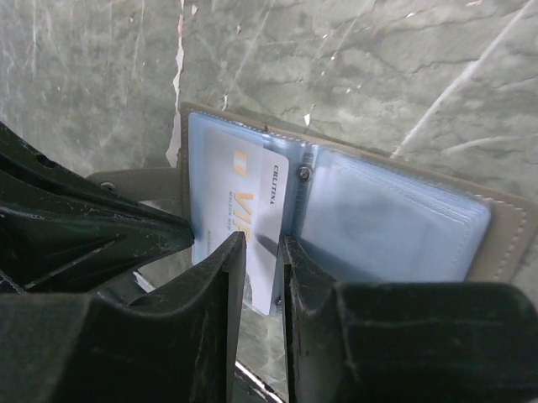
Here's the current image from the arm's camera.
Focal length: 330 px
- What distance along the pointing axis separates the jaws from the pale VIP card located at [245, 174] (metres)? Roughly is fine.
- 0.02 metres
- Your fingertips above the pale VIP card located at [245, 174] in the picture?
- no
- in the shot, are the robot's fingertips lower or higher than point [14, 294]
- higher
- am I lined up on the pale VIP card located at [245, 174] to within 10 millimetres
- no
